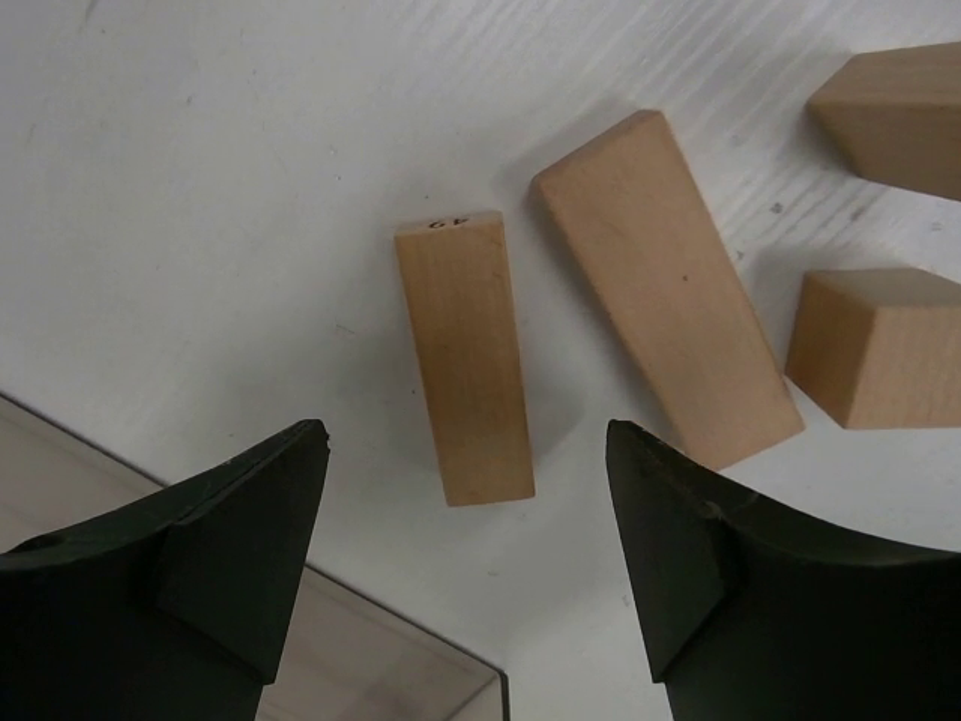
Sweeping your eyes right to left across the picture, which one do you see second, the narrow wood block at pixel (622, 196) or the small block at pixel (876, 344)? The narrow wood block.
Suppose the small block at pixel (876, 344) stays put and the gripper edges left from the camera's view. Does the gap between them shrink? No.
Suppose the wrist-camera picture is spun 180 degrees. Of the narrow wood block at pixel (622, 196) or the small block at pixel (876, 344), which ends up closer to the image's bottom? The narrow wood block.
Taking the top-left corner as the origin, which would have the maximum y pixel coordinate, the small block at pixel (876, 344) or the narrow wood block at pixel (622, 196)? The small block.
